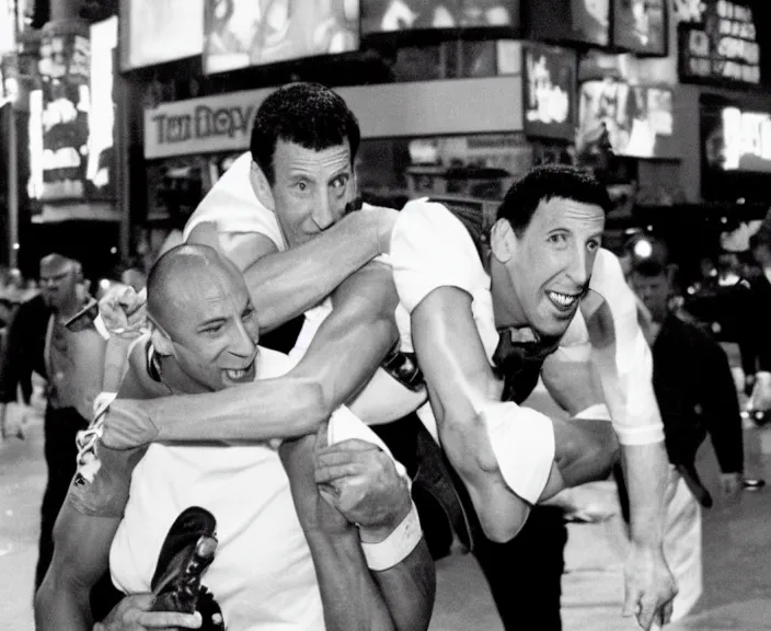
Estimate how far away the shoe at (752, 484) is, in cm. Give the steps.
Edges: (742, 484), (766, 484)
Real size across the view ≈ 17.3 cm
Apparent size = 766 − 742 = 24 px
Focal length ≈ 1320 px
Distance from the camera = focal length × real size ÷ apparent size = 1320 × 17.3 ÷ 24 = 951.5 cm
